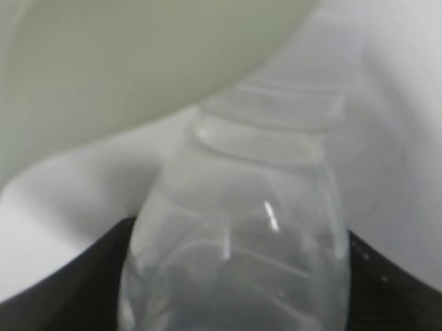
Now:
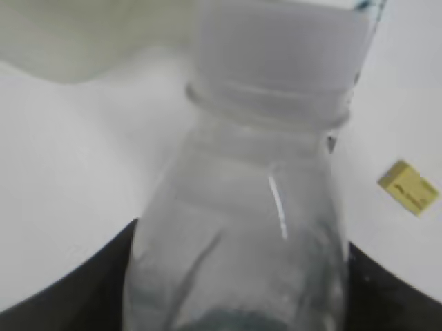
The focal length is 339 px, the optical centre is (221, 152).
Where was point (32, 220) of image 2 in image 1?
out of view
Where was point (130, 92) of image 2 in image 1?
[156, 131]
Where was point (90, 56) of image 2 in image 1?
[69, 92]
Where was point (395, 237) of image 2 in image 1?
out of view
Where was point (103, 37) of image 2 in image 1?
[75, 51]
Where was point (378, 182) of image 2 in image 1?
out of view
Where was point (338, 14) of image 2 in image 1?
out of view
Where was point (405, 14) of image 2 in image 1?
out of view
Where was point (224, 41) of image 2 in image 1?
out of view
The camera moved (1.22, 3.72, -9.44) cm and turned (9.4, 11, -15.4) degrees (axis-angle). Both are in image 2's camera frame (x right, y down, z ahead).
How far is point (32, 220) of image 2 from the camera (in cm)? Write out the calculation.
In image 1: out of view, so can't triangulate
Depth ≈ 21.5 cm
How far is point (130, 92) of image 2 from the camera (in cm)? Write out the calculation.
In image 1: (156, 131)
Lens distortion: small
Corrected for the turn = (156, 131) rotated by (-9.4, -11, 15.4) degrees = (87, 160)
Shift in y = 160 - 92 = 68 px
Pixels from centre = 160 - 152 = 8 px
Depth = (focal length × move down - pixels from centre × move ahead) / shift = (339 × 3.72 - 8 × (-9.44)) / 68 = (1261.08 - (-75.52)) / 68 = 1336.6 / 68 = 19.7 cm
